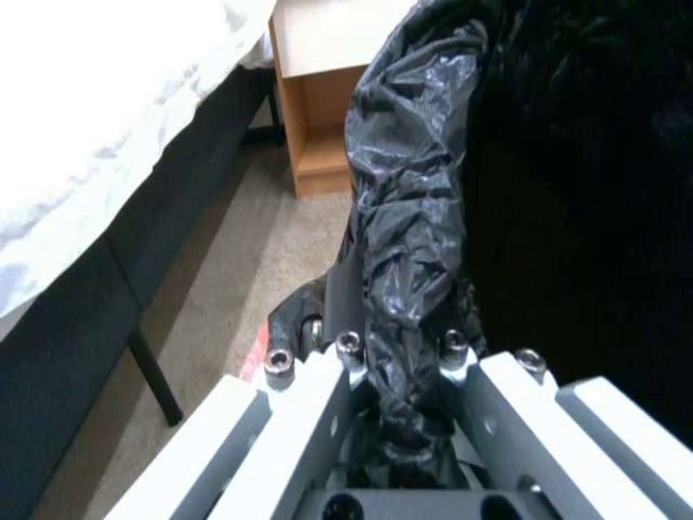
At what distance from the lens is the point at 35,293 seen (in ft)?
1.02

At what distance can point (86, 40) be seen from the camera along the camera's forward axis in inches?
14.21

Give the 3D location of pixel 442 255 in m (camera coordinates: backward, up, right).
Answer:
(-0.099, 0.001, 0.027)

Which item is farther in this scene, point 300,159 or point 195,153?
point 300,159

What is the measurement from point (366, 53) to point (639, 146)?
2.602ft

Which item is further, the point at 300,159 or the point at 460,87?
the point at 300,159

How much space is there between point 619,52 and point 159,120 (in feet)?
1.61

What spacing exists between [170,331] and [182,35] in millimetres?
453

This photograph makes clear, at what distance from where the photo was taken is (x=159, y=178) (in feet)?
1.76

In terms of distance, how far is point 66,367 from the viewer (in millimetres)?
374

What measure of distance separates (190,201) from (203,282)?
0.27 meters

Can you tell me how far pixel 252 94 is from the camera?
3.125 feet

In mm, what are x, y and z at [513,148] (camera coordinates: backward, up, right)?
(-175, 41, 83)

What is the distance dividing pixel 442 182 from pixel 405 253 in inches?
0.80

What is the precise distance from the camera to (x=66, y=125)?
0.33m

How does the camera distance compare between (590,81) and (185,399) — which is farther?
(185,399)

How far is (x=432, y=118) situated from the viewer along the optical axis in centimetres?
11.0

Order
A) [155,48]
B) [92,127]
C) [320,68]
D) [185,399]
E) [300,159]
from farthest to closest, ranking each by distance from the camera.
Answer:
[300,159]
[320,68]
[185,399]
[155,48]
[92,127]

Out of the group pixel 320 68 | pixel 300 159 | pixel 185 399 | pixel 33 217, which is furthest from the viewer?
pixel 300 159

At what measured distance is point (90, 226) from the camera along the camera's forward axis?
35.7 cm

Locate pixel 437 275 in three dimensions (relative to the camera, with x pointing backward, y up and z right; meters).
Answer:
(-0.098, -0.003, 0.025)

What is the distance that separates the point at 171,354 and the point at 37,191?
1.508ft

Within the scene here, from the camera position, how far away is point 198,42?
0.57 m
